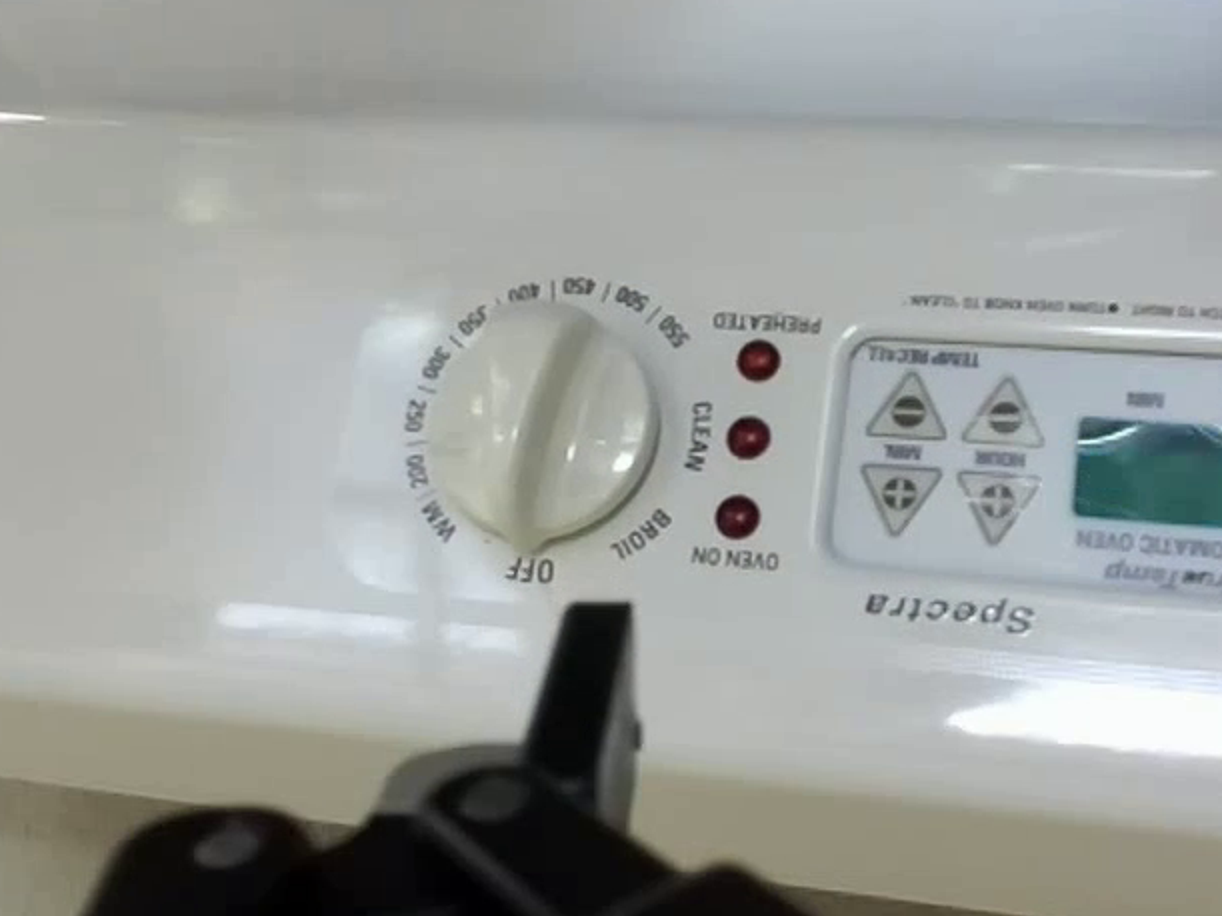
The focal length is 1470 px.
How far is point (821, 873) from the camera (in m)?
0.336
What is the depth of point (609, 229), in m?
0.331
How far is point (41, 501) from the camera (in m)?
0.344
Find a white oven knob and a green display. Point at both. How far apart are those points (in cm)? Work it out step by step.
White oven knob: pixel (547, 419), depth ~ 30.5 cm
Green display: pixel (1189, 479), depth ~ 29.5 cm
Difference in the image plane ~ 13.1 cm
Depth difference = 30.5 - 29.5 = 1.0 cm
Straight-line distance = sqrt(difference in the image plane**2 + depth difference**2) = sqrt(13.1**2 + 1.0**2) = 13.1 cm
